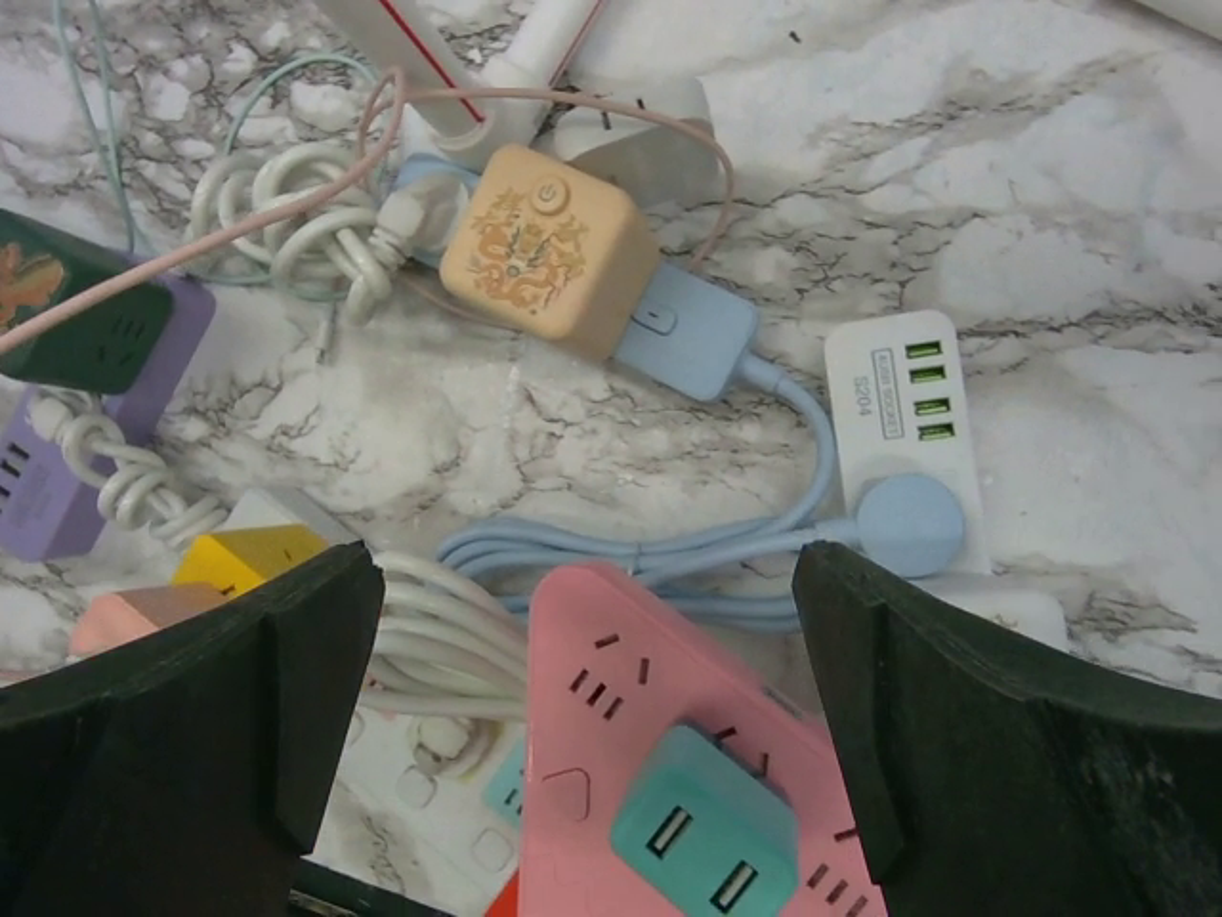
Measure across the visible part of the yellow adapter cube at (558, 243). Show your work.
Real span ≈ 5.6 cm
Opposite edges: (519, 328), (591, 176)
Span in the image = √((591 − 519)² + (328 − 176)²) = 168 px
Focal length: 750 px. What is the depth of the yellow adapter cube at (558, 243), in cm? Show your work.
Depth = focal length × real span ÷ span in the image = 750 × 5.6 ÷ 168 = 25.0 cm
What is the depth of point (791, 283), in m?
0.322
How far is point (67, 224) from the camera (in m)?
0.404
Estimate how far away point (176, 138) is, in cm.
39.1
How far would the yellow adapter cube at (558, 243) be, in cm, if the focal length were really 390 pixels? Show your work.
Depth = focal length × real span ÷ span in the image = 390 × 5.6 ÷ 168 = 13.0 cm
